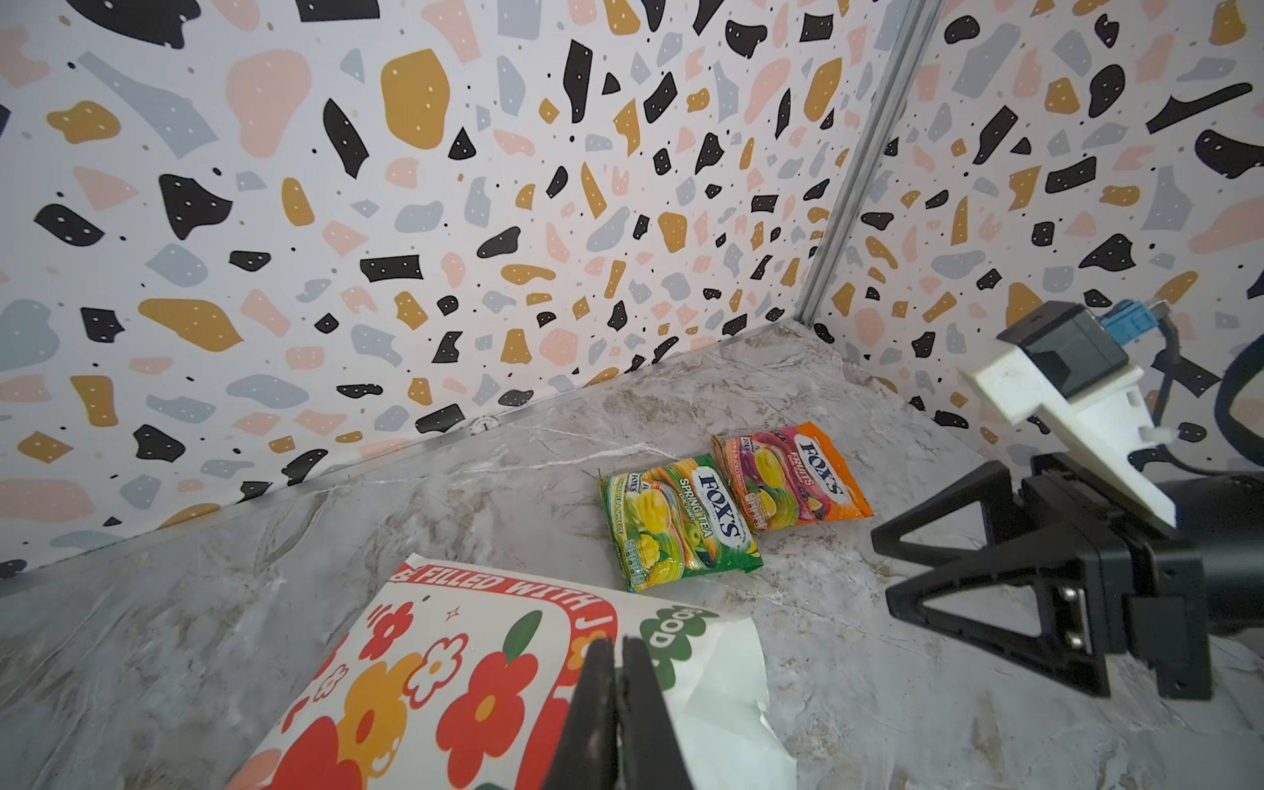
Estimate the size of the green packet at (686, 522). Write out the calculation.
True span ~ 14.3 cm
Edge pixels: (612, 539), (740, 510)
Span in the image = sqrt((740 - 612)**2 + (539 - 510)**2) = 131 px
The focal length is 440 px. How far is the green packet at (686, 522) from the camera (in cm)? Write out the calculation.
Distance = focal length * true span / span in the image = 440 * 14.3 / 131 = 48.0 cm
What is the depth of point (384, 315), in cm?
44.9
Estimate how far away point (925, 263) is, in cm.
65.8
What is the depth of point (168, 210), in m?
0.321
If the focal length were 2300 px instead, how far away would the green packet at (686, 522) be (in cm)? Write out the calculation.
Distance = focal length * true span / span in the image = 2300 * 14.3 / 131 = 251.1 cm
